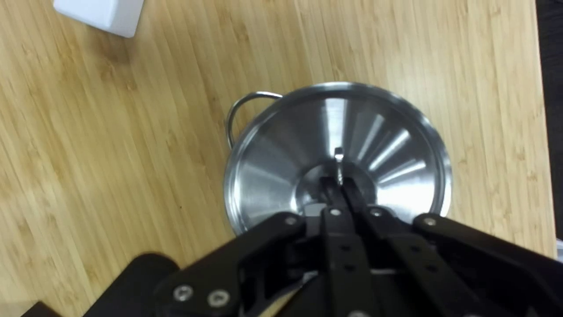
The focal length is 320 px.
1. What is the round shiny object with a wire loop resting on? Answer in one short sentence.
It is resting on a light wood-grain surface.
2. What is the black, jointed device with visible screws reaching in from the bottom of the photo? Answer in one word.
Gripper
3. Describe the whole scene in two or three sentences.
A black gripper reaches in from the bottom over a shiny, round, silver metal object with a wire loop at its rim. The metal object is on a light wood-grain surface. Part of a white object shows at the upper left, and there is a dark area along the right edge.
4. Could you estimate how far the spot @ (x=273, y=162) is from the camera?
17.7 centimetres
5. Could you estimate how far the point at (x=360, y=27) is from the camera?
22.5 centimetres
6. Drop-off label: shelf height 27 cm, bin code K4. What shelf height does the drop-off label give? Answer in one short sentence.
The label gives a shelf height of 27 cm.
7. Depth to the point at (x=314, y=175), please.
17.4 centimetres
